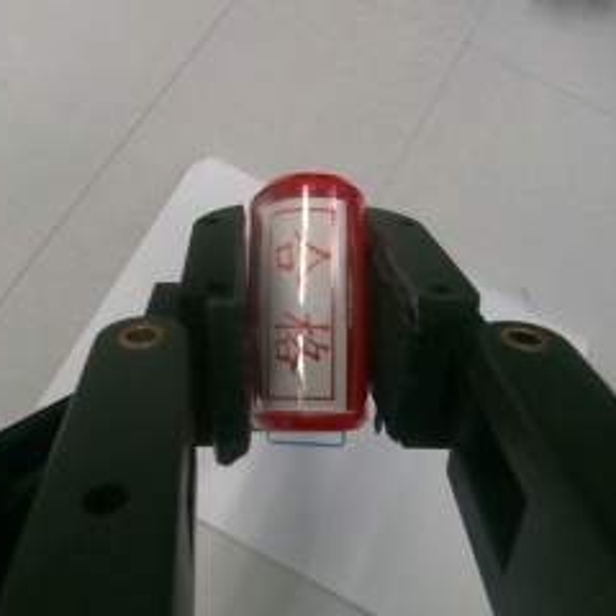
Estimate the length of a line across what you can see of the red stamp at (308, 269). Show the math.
Real size ≈ 4.8 cm
Endpoints: (308, 173), (308, 429)
Size in pixels = 429 − 173 = 256 px
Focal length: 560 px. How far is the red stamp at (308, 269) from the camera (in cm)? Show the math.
Depth = focal length × real size / size in pixels = 560 × 4.8 / 256 = 10.5 cm
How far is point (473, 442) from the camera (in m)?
0.080
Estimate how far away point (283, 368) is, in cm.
10.1
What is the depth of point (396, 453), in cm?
17.2
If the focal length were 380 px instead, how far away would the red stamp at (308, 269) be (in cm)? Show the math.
Depth = focal length × real size / size in pixels = 380 × 4.8 / 256 = 7.1 cm
